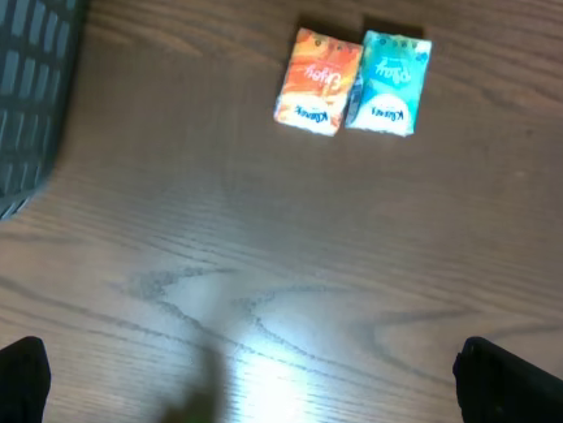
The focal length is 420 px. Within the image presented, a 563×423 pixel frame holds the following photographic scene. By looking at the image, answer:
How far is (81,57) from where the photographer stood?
35.7 cm

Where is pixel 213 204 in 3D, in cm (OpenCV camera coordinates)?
(-6.1, -0.6, 37.7)

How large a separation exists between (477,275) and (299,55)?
248 millimetres

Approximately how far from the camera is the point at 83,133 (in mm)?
365

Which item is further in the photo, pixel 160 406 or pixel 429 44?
pixel 160 406

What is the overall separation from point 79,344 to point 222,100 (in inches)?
10.49

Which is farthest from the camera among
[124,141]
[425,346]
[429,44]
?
[425,346]

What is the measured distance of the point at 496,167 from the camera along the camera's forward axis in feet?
1.245

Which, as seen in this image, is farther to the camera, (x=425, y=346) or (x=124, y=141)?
(x=425, y=346)

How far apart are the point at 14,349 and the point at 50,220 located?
0.334 meters

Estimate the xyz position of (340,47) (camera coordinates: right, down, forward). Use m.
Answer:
(0.045, -0.128, 0.334)

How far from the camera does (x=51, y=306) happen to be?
385mm

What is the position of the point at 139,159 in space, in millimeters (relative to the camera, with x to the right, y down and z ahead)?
(-127, -47, 370)

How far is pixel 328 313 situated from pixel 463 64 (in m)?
0.245

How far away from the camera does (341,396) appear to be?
1.319ft

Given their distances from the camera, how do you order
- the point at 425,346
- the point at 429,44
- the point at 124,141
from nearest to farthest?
the point at 429,44, the point at 124,141, the point at 425,346

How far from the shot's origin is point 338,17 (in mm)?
360

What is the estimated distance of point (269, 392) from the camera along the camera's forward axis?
40.0cm

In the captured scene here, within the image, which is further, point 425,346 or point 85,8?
point 425,346

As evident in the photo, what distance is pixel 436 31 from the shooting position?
0.364m

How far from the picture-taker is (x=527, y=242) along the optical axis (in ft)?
1.275

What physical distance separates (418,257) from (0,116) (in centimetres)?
34.1

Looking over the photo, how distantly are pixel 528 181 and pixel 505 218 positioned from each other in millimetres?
37
